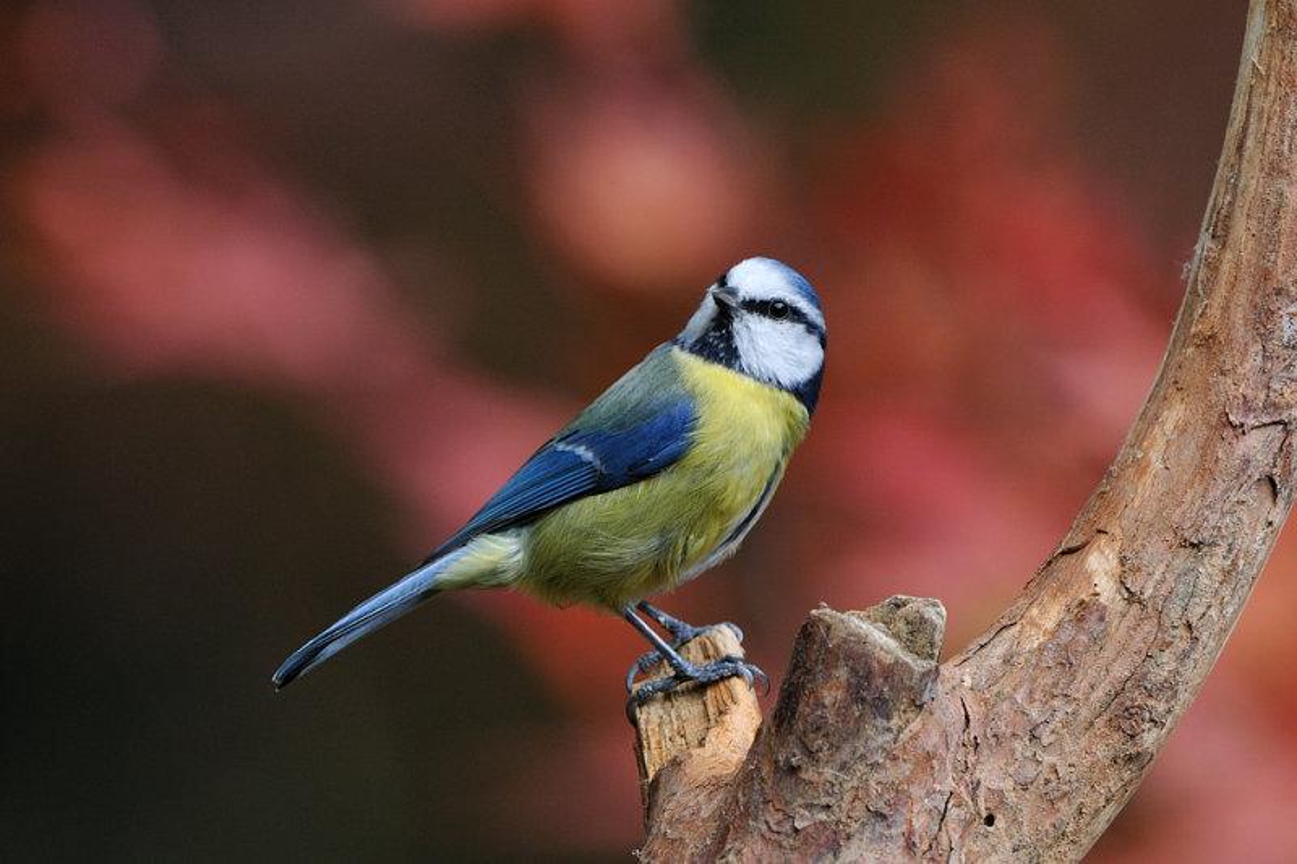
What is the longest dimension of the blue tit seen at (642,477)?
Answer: 11.0 cm
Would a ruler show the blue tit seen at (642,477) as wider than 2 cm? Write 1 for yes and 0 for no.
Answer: 1
